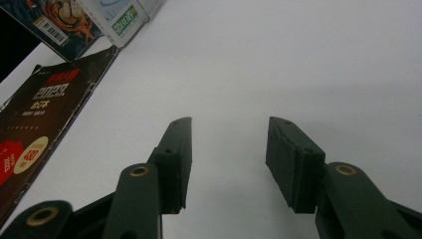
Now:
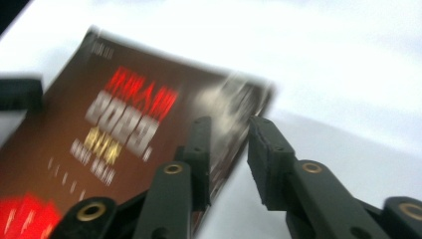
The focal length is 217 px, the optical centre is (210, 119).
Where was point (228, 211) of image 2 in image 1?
[66, 168]
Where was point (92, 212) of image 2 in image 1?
on the gripper
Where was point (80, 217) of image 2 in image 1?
on the gripper
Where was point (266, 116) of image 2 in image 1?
[99, 112]
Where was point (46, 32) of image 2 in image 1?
out of view
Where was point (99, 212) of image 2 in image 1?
on the gripper
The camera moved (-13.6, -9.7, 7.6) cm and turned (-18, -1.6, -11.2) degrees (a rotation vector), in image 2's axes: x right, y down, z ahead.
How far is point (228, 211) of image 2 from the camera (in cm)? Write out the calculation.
In image 1: (66, 168)
Lens distortion: small
With the camera's turn undone = (66, 168) rotated by (18, 1.6, 11.2) degrees = (75, 71)
Parallax in x = 75 - 228 = -153 px
Pixels from centre = 75 - 210 = -135 px
Depth = (focal length * move right - pixels from centre * move ahead) / parallax = (217 * (-13.6) - (-135) * 7.6) / (-153) = (-2951.2 - (-1026)) / (-153) = -1925.2 / (-153) = 12.6 cm
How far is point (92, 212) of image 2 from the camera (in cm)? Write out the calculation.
In image 1: it moves with the camera, so can't triangulate
Depth ≈ 5.5 cm
